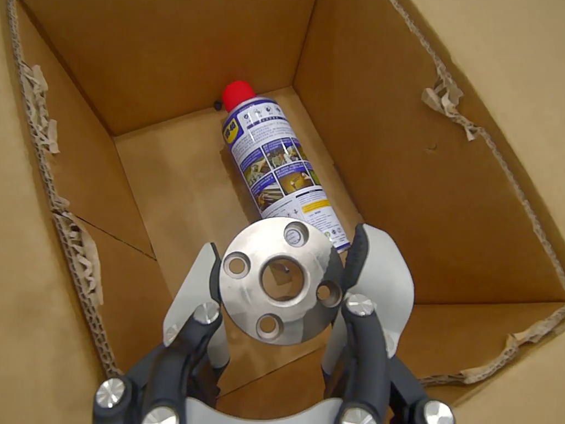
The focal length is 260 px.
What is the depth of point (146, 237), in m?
0.250
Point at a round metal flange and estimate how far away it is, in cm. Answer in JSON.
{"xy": [276, 281], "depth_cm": 25.7}
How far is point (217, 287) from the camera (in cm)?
10.7
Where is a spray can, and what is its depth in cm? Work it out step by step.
Location: (281, 173)
Endpoints: (247, 188), (307, 158)
Span in pixels = √((307 − 247)² + (188 − 158)²) = 67 px
Physical span ≈ 5.9 cm
Distance from the camera = focal length × physical span ÷ span in pixels = 260 × 5.9 ÷ 67 = 22.9 cm
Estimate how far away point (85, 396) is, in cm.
9.5
